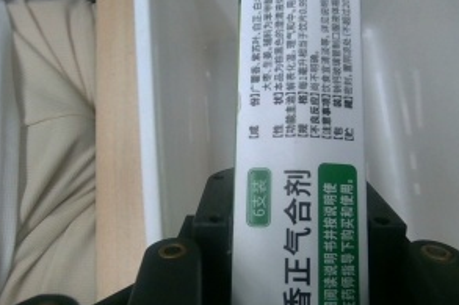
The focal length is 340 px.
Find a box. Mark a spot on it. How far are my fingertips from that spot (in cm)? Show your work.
Where the fingertips would meet: pixel (277, 201), depth: about 11.2 cm
Box: pixel (299, 111), depth: about 7.5 cm
Forward = object depth - fingertip depth = 7.5 - 11.2 = -3.7 cm
Right of the fingertips: about 0.2 cm
Down from the fingertips: about -2.2 cm
Straight-line distance = sqrt(forward^2 + right^2 + down^2) = sqrt((-3.7)^2 + 0.2^2 + (-2.2)^2) = 4.3 cm
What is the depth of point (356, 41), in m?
0.079
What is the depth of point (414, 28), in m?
0.296
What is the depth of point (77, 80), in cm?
35.2
